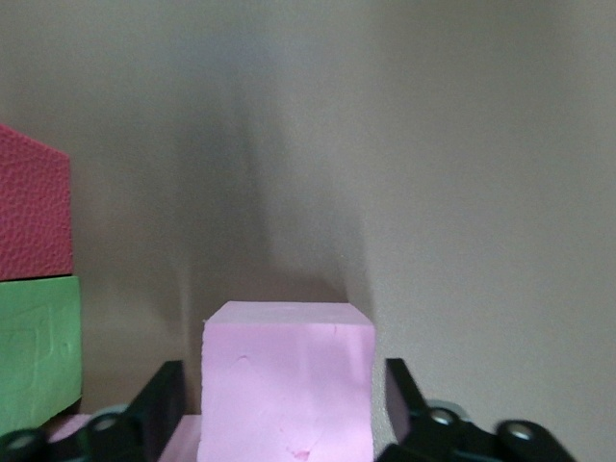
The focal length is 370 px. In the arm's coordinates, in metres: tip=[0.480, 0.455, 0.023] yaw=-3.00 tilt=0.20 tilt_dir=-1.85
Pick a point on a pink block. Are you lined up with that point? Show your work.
Pink block: pixel (287, 385)
Spot straight below the gripper: (285, 368)
Gap right in the picture ~ 0.000 m
Gap up in the picture ~ 0.007 m, ignoring height (the point only appears below the landing spot because of the viewpoint)
Picture right, in the arm's axes = (cos(yaw), sin(yaw)) = (cos(-3.00), sin(-3.00)) = (-0.990, -0.141)
Picture up, in the arm's axes = (-sin(yaw), cos(yaw)) = (0.141, -0.990)
Move = gap right * picture right + gap up * picture up = 0.000 * (-0.990, -0.141) + 0.007 * (0.141, -0.990) = (0.001, -0.007) m
New position = tip + move = (0.480, 0.455) + (0.001, -0.007) = (0.481, 0.448) m
Length of the move = sqrt(0.001**2 + (-0.007)**2) = 0.007 m
Lined up (within 0.02 m)? 0.007 < 0.02, so yes
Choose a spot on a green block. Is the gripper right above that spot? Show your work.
Green block: pixel (38, 346)
Spot straight below the gripper: (285, 368)
Gap right in the picture ~ -0.100 m
Gap up in the picture ~ 0.013 m
Picture right, in the arm's axes = (cos(yaw), sin(yaw)) = (cos(-3.00), sin(-3.00)) = (-0.990, -0.141)
Picture up, in the arm's axes = (-sin(yaw), cos(yaw)) = (0.141, -0.990)
Move = gap right * picture right + gap up * picture up = -0.100 * (-0.990, -0.141) + 0.013 * (0.141, -0.990) = (0.101, 0.001) m
New position = tip + move = (0.480, 0.455) + (0.101, 0.001) = (0.581, 0.456) m
Length of the move = sqrt(0.101**2 + 0.001**2) = 0.101 m
Lined up (within 0.02 m)? 0.101 >= 0.02, so no
